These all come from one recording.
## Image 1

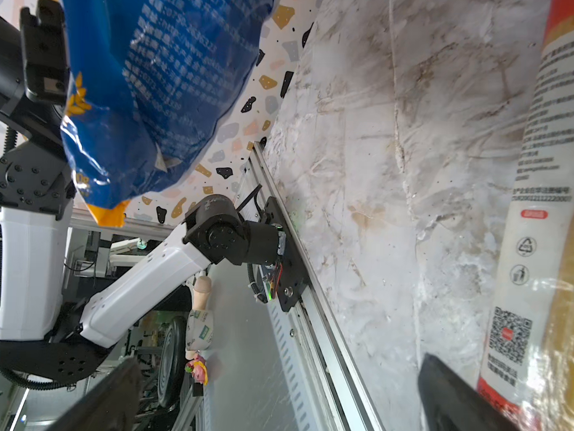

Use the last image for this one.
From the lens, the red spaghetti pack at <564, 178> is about 14.9 centimeters away.
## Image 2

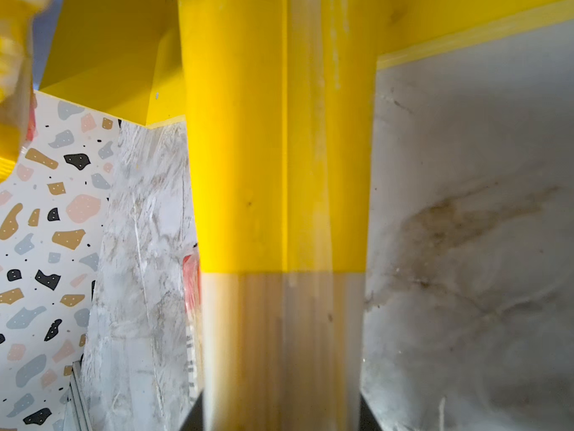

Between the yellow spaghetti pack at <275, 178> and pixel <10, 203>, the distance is 67.5 centimeters.
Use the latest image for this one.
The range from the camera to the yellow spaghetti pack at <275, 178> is 6.7 centimeters.
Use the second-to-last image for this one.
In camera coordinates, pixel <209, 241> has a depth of 38.4 centimeters.
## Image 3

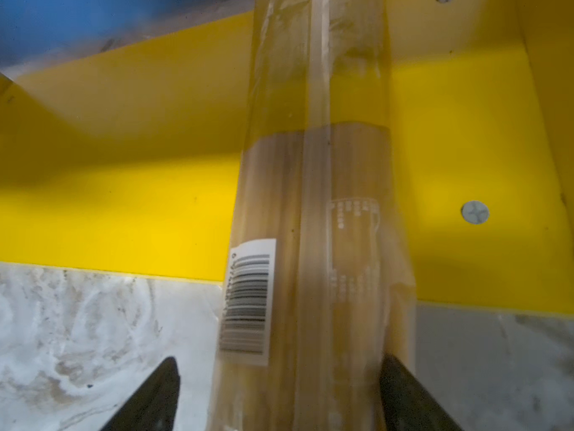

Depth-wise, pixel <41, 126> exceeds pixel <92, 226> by 7.0 centimeters.
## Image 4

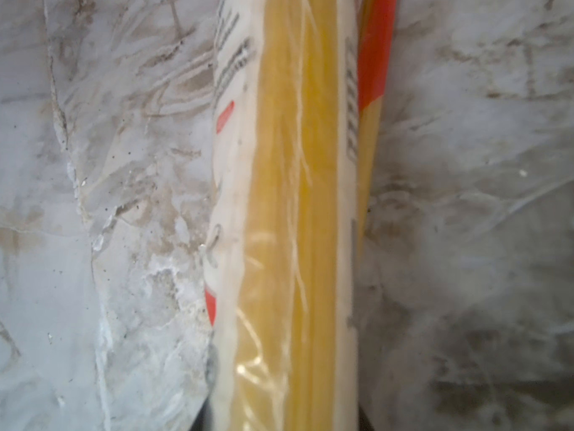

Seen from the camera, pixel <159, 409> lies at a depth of 12.7 centimeters.
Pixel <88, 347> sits 14.3 centimeters from the camera.
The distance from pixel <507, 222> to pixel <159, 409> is 15.5 centimeters.
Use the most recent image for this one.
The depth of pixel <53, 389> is 14.7 centimeters.
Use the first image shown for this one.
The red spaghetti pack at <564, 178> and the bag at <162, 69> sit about 21.4 centimeters from each other.
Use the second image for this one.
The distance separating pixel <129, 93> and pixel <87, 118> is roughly 27.6 centimeters.
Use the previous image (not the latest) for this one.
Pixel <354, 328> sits 8.8 centimeters from the camera.
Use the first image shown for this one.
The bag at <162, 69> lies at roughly 14.2 centimeters from the camera.
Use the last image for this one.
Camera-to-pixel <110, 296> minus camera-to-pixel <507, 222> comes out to 4.7 centimeters.
